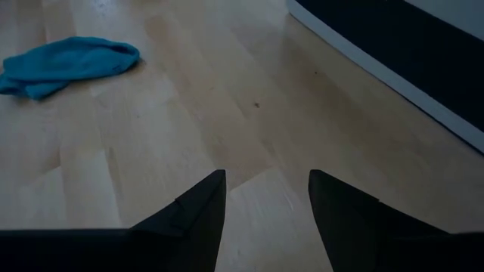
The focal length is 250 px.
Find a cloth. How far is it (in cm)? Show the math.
Location: (79, 57)
Endpoints: (59, 41), (72, 80)
Span in the image = sqrt((72 - 59)**2 + (80 - 41)**2) = 41 px
True span ~ 4.7 cm
Depth = focal length * true span / span in the image = 250 * 4.7 / 41 = 28.7 cm
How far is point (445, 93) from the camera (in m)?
0.171
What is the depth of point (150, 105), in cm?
26.3
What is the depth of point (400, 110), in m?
0.208
